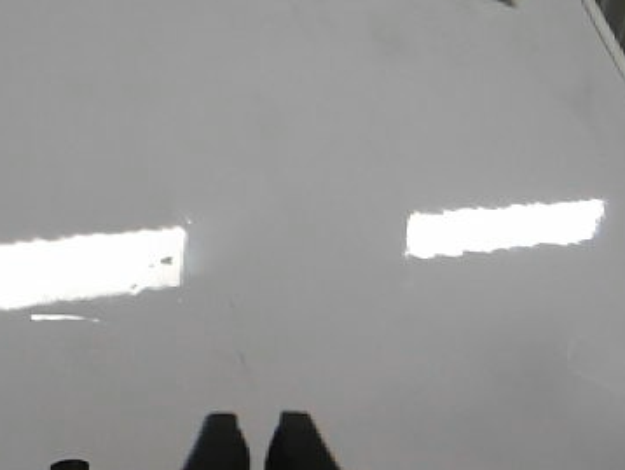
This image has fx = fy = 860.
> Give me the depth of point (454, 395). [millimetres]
It's about 418 millimetres away.
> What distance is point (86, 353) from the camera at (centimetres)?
Depth: 31.3 centimetres.
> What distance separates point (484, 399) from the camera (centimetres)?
43.0 centimetres, roughly.
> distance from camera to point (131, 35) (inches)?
Its depth is about 15.8 inches.
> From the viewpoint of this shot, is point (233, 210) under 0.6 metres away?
Yes
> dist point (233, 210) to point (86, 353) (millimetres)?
About 105 millimetres.
